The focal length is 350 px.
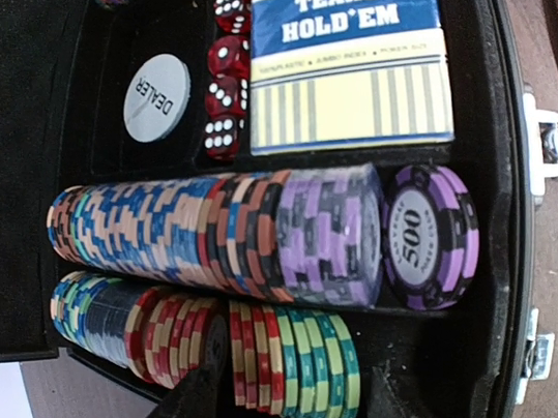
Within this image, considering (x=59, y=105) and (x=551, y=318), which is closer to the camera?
(x=551, y=318)

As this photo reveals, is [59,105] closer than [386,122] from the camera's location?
No

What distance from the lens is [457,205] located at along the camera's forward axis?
73mm

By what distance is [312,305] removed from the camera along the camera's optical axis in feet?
0.332

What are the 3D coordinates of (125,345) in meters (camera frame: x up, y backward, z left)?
(-0.050, -0.113, 0.057)

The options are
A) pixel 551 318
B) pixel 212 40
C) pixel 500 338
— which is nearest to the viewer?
pixel 500 338

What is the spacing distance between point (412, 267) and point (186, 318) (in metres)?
0.074

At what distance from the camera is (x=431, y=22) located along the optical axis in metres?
0.086

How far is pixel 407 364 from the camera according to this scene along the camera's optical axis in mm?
107

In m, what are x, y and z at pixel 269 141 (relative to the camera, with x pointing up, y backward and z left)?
(0.022, -0.112, 0.003)

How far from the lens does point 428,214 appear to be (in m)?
0.081

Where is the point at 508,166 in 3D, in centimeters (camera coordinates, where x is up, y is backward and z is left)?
(1.0, -6.8, -5.3)

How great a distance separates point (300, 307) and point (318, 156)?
48 millimetres

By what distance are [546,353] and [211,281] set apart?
0.325 ft

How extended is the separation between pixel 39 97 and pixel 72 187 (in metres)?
0.064

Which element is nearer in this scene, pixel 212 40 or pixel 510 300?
pixel 510 300

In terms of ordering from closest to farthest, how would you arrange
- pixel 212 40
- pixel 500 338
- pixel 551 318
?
pixel 500 338 < pixel 551 318 < pixel 212 40

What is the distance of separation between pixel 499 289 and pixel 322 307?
2.06 inches

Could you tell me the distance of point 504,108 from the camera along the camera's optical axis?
0.068m

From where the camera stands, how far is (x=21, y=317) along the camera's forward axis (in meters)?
0.151

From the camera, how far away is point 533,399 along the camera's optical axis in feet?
0.291

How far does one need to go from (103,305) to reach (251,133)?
93 mm

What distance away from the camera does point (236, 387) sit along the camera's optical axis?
9.8 centimetres
